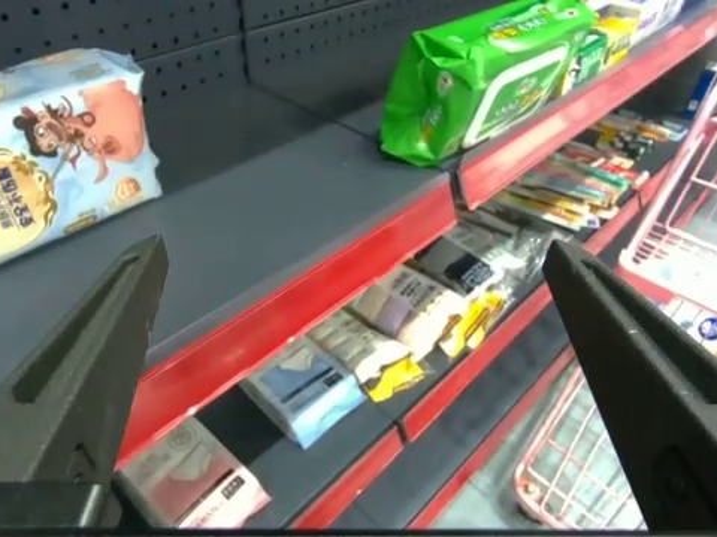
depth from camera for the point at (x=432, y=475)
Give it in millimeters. The camera is 1078 millimeters from the point at (x=432, y=475).
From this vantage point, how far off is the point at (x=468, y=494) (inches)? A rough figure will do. The point at (x=468, y=494) sits about 45 inches away.
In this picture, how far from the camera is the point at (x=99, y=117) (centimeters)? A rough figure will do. Roughly 33 centimeters from the viewpoint.
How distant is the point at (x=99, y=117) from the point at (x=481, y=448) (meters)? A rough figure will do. Approximately 1.04 meters.
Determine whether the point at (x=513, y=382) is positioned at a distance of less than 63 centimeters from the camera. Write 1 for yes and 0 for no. 0
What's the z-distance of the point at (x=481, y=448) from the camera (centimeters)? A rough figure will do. Looks like 111 centimeters.
